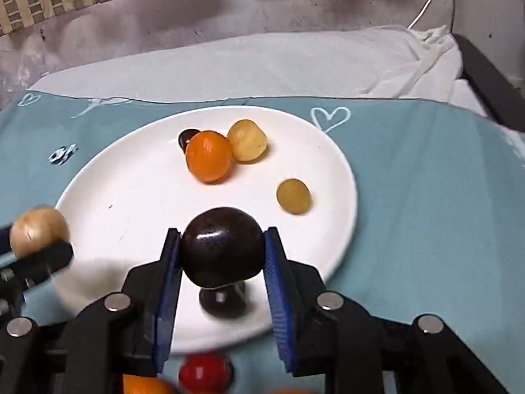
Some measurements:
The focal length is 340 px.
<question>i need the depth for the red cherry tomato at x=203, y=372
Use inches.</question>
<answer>6.3 inches</answer>
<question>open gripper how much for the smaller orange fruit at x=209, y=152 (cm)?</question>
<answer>4.2 centimetres</answer>
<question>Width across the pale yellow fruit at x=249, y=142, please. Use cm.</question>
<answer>3.3 centimetres</answer>
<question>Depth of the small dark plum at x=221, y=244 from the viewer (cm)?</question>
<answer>10.6 centimetres</answer>
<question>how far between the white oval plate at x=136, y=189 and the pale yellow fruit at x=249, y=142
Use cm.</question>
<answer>12.1 centimetres</answer>
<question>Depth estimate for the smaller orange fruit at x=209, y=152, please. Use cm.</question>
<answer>29.4 centimetres</answer>
